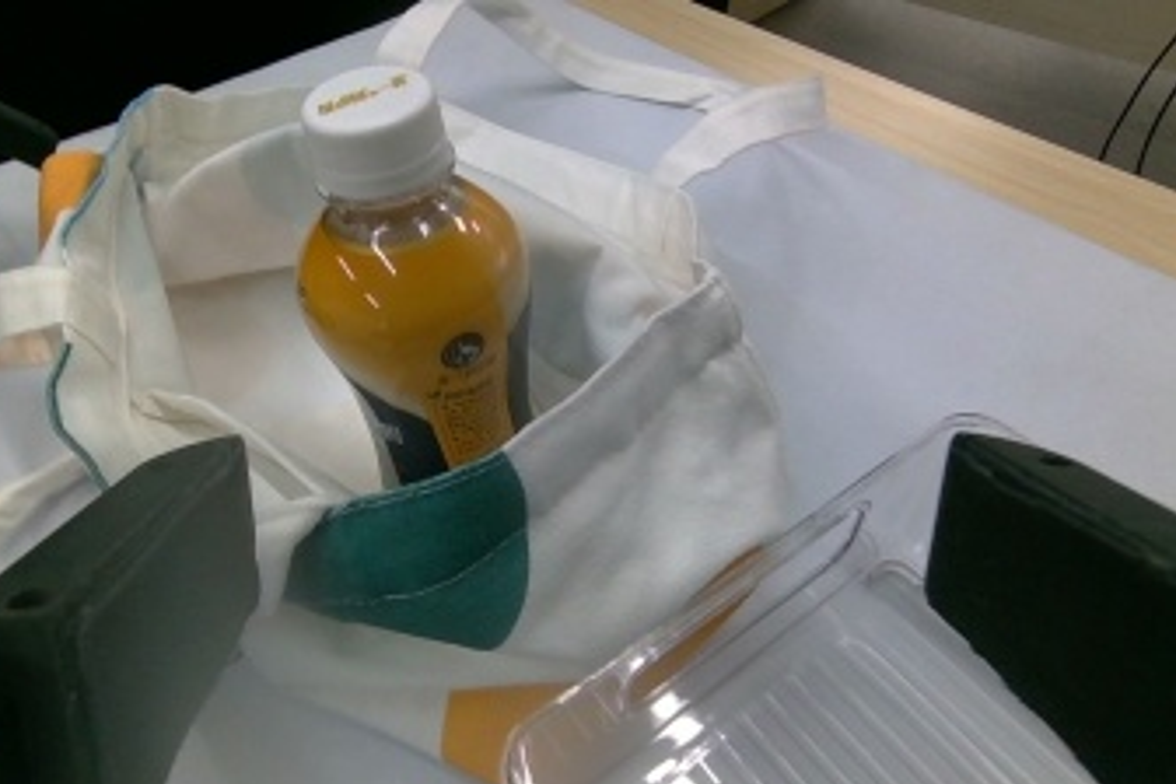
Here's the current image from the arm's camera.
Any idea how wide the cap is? 2.8cm.
